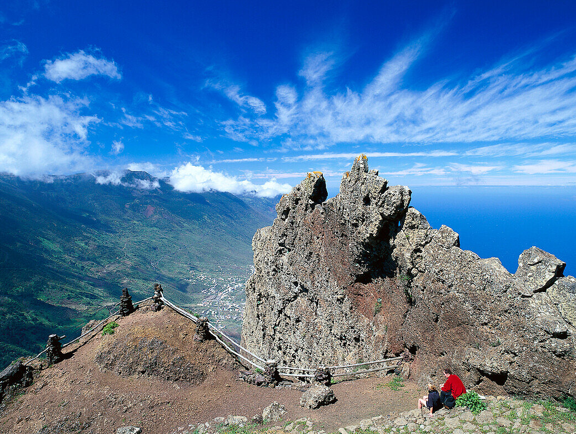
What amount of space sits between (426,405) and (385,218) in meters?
10.3

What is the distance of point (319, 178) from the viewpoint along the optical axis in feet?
82.3

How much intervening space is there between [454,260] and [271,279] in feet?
59.4

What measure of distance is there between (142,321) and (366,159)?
21918 millimetres

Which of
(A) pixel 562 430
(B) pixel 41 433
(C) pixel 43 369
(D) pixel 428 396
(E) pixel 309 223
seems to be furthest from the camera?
(E) pixel 309 223

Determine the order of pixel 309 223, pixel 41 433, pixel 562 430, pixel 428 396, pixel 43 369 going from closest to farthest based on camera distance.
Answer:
pixel 562 430 → pixel 428 396 → pixel 41 433 → pixel 43 369 → pixel 309 223

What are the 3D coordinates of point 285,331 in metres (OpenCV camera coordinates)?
(-0.25, 11.66, 25.65)

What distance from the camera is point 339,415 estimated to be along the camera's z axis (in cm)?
1253

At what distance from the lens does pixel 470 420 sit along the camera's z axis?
949 centimetres

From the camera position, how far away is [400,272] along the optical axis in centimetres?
1765

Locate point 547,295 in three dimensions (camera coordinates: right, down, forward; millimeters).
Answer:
(11662, 3530, 11361)

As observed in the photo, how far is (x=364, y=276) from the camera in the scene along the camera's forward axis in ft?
67.5

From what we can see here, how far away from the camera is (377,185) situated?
17.9 m

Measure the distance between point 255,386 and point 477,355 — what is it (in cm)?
1352

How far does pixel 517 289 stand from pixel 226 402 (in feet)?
56.1

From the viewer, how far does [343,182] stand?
2195 centimetres

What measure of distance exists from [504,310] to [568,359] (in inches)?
98.4

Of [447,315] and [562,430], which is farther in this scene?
[447,315]

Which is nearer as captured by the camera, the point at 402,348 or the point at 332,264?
the point at 402,348

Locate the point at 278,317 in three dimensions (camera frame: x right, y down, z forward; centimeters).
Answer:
(-95, 1064, 2645)

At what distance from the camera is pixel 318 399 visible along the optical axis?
13.8 meters

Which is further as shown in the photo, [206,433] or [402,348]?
[402,348]

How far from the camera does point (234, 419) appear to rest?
13.8m
